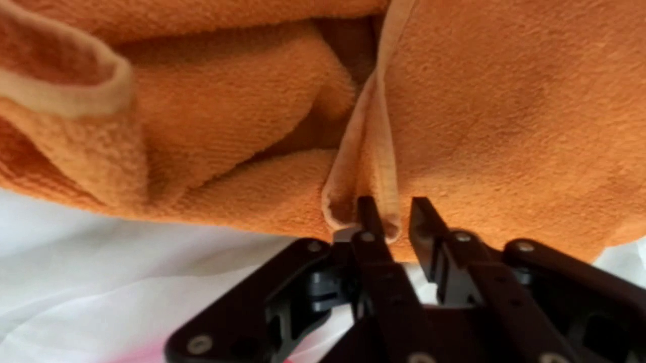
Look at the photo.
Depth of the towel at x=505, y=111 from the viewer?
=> 14.6 centimetres
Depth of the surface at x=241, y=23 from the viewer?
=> 12.3 centimetres
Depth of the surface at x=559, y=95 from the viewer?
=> 14.3 centimetres
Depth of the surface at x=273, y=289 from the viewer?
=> 9.9 centimetres
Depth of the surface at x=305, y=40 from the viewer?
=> 14.0 centimetres
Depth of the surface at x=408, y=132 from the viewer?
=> 15.0 centimetres
